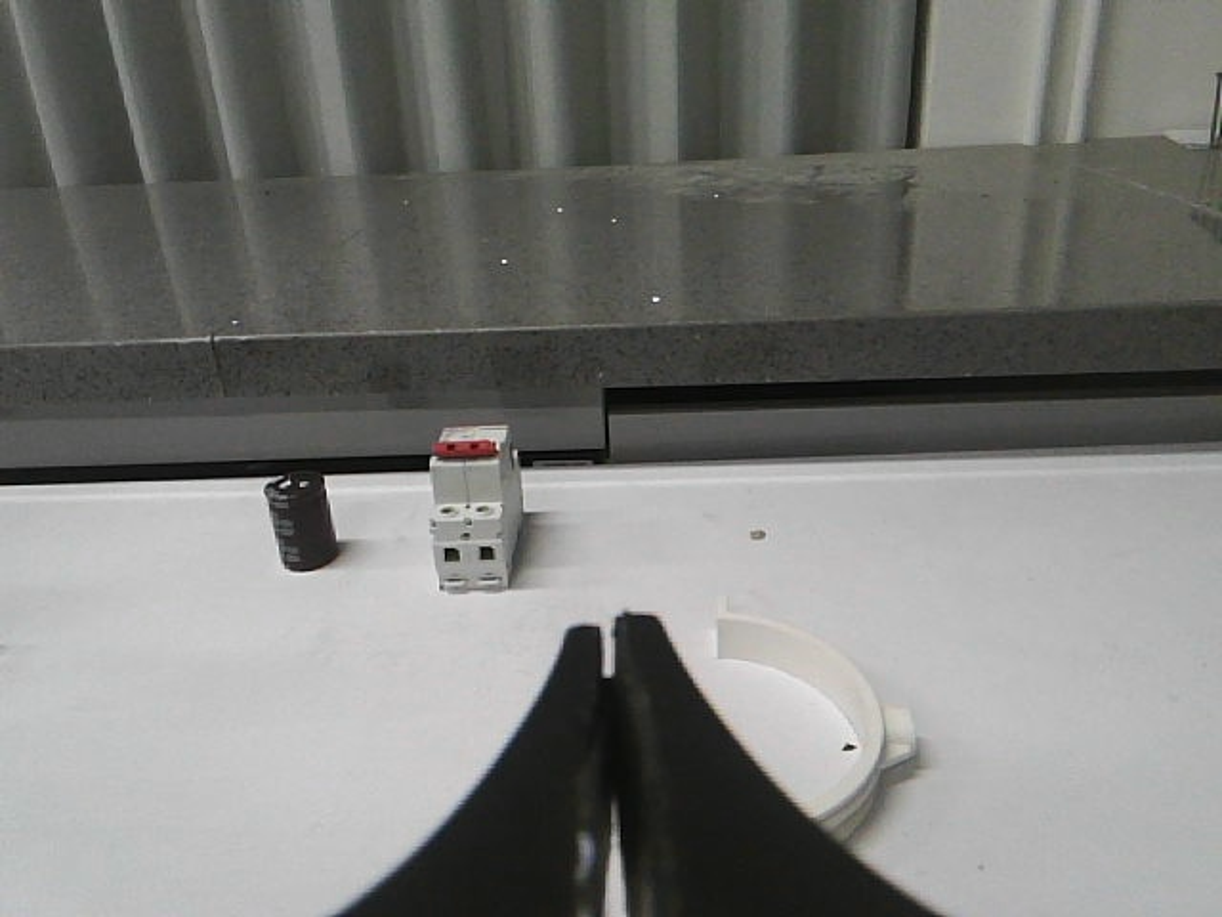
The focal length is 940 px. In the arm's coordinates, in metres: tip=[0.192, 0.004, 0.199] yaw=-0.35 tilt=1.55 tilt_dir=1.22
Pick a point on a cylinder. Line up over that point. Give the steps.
Cylinder: at (302, 520)
Where the gripper would land: below the picture
Gap right in the picture: about -0.168 m
Gap up in the picture: about 0.341 m
Picture right, in the arm's axes = (cos(yaw), sin(yaw)) = (cos(-0.35), sin(-0.35)) = (0.939, -0.343)
Picture up, in the arm's axes = (-sin(yaw), cos(yaw)) = (0.343, 0.939)
Move = gap right * picture right + gap up * picture up = -0.168 * (0.939, -0.343) + 0.341 * (0.343, 0.939) = (-0.041, 0.378) m
New position = tip + move = (0.192, 0.004) + (-0.041, 0.378) = (0.151, 0.382) m
Length of the move = sqrt((-0.041)^2 + 0.378^2) = 0.380 m
Already lined up (within 0.02 m)? 0.380 >= 0.02, so no
